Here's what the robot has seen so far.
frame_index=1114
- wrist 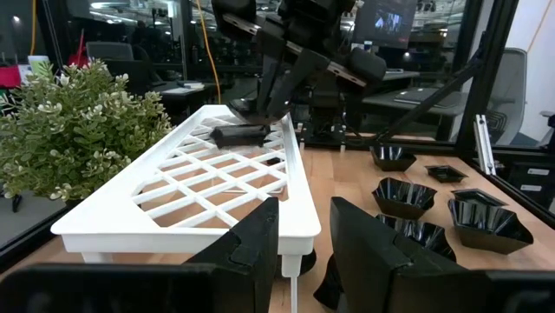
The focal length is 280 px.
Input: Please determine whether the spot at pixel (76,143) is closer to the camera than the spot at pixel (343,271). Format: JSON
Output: {"value": false}
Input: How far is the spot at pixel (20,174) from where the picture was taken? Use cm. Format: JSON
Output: {"value_cm": 25.4}
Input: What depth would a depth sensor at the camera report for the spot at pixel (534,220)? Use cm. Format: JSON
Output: {"value_cm": 44.5}
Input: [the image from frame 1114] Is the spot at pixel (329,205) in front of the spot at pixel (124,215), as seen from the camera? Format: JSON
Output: {"value": false}
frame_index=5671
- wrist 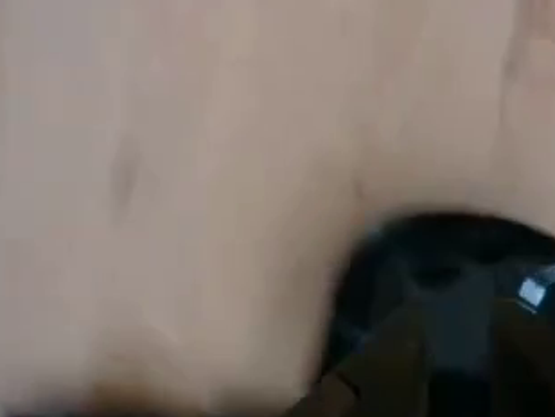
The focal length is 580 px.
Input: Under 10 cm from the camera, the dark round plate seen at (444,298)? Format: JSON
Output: {"value": false}
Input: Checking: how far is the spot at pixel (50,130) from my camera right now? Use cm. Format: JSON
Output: {"value_cm": 23.3}
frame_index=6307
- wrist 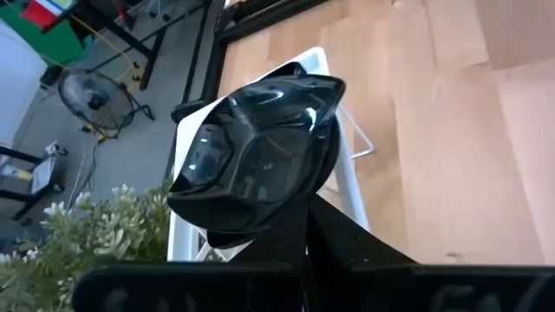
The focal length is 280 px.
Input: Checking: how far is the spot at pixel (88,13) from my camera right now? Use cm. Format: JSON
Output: {"value_cm": 239.9}
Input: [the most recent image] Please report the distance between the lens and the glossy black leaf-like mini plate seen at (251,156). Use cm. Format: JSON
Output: {"value_cm": 13.4}
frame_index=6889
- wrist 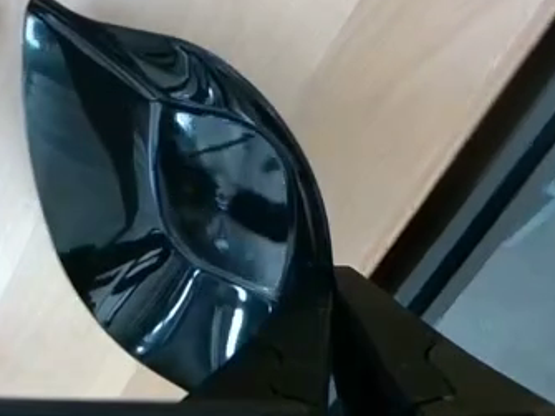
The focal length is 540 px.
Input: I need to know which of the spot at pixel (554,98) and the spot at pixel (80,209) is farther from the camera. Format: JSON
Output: {"value": "spot at pixel (554,98)"}
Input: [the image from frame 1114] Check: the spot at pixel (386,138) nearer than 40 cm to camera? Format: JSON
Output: {"value": false}
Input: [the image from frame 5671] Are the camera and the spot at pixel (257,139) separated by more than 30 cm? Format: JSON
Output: {"value": false}
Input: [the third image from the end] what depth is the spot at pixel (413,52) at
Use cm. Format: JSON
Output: {"value_cm": 22.6}
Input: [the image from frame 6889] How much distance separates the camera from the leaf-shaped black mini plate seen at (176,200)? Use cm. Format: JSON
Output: {"value_cm": 10.7}
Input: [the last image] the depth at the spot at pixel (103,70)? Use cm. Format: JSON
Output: {"value_cm": 10.4}
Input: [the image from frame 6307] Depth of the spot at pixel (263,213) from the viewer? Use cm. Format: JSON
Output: {"value_cm": 12.5}
